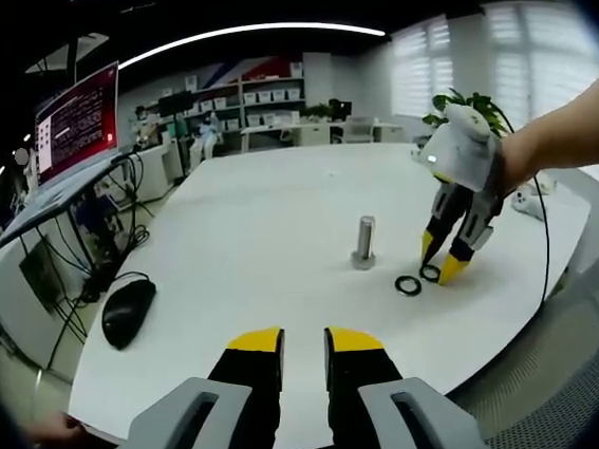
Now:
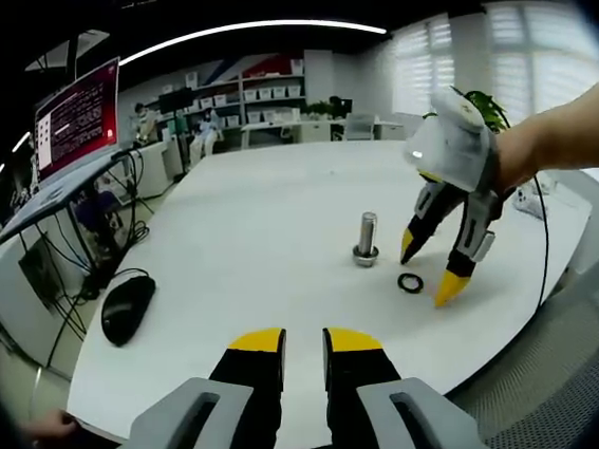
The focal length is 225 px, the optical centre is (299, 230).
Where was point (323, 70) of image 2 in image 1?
[322, 72]
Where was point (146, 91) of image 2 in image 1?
[146, 94]
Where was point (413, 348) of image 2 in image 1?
[412, 348]
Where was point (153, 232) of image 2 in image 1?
[154, 236]
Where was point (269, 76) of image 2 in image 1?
[269, 79]
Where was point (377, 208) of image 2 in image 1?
[376, 212]
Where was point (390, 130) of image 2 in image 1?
[390, 132]
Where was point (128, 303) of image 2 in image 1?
[128, 306]
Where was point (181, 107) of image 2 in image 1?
[181, 110]
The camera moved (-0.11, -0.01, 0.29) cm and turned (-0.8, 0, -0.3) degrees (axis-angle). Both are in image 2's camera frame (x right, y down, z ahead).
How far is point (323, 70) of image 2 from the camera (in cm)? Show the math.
Same point in image 1: (322, 72)
Lens distortion: too large to triangulate
Estimated depth ≈ 465.8 cm
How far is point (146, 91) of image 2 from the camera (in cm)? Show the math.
Same point in image 1: (146, 94)
Lens distortion: too large to triangulate
Estimated depth ≈ 411.5 cm
